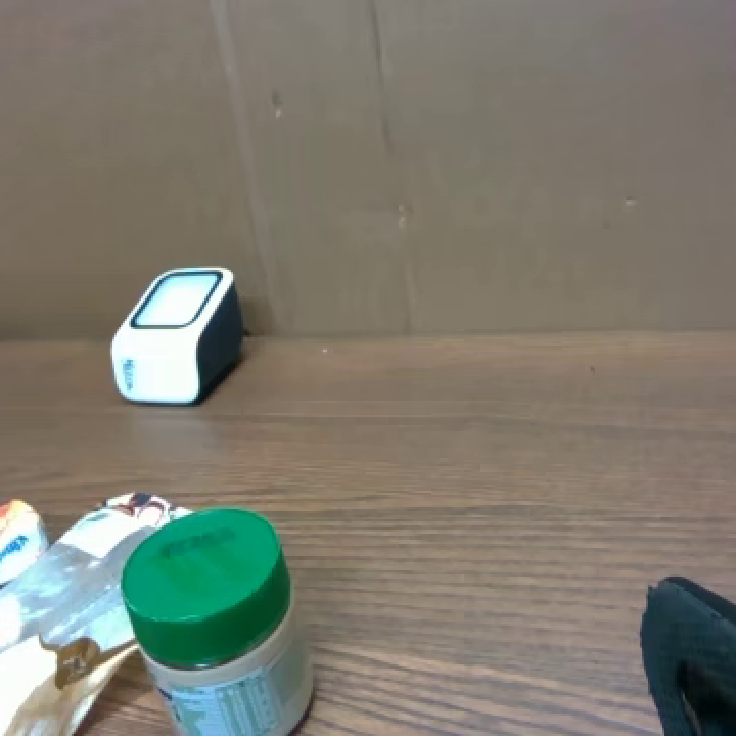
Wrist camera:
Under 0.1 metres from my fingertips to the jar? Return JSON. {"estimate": false}
